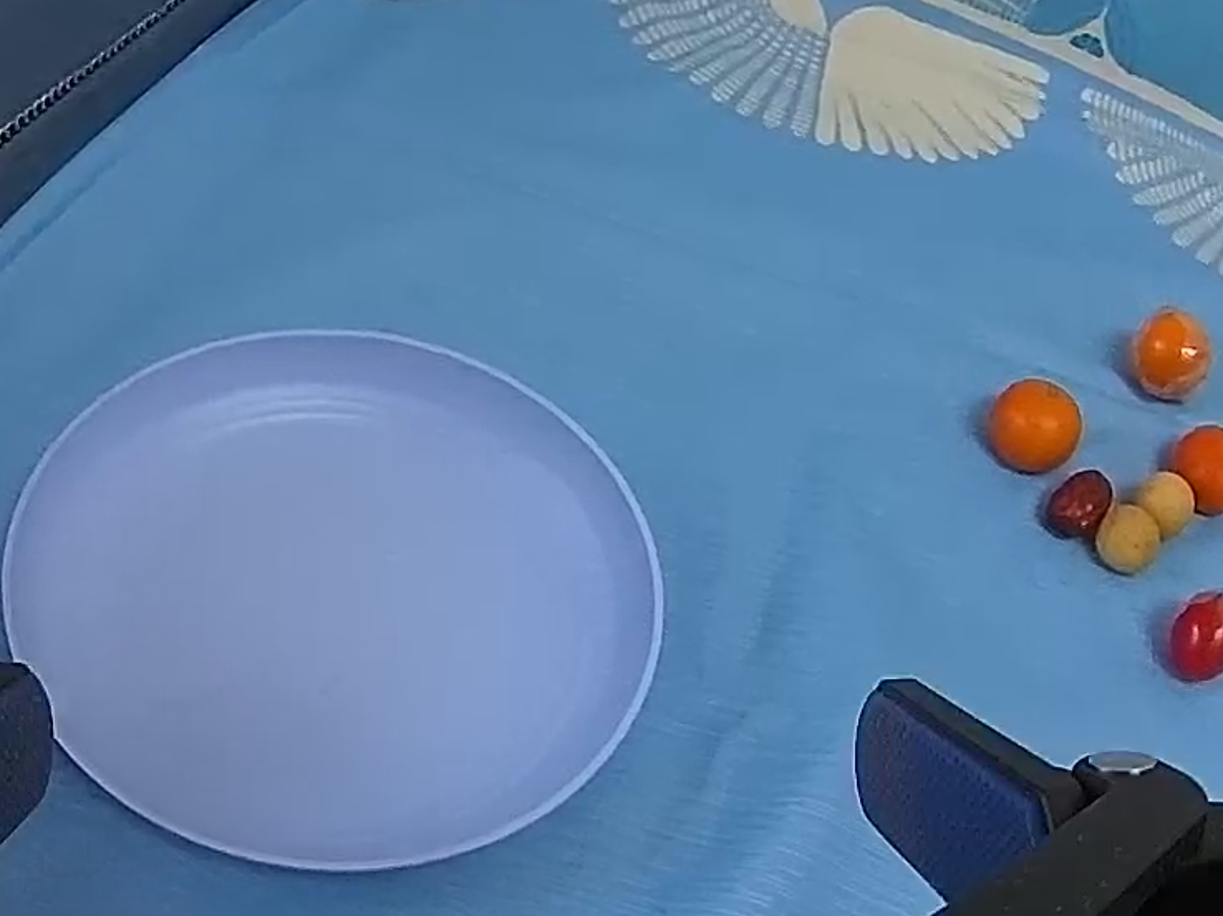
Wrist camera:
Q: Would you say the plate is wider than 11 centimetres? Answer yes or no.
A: yes
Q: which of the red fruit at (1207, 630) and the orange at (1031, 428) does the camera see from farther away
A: the orange
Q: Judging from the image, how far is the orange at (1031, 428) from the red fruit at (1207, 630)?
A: 10.7 centimetres
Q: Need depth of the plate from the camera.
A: 37.9 centimetres
